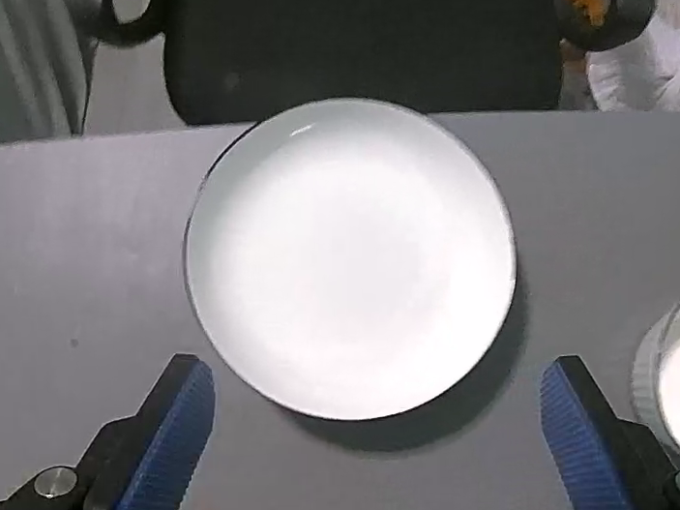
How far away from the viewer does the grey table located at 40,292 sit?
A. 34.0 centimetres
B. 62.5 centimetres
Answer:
A.
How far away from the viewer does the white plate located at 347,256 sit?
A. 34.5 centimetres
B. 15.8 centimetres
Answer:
A.
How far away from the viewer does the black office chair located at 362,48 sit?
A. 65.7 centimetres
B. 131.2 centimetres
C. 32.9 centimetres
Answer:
A.
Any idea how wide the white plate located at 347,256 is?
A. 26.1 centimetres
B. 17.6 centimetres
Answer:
B.
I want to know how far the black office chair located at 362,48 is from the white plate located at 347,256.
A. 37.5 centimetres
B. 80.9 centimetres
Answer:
A.
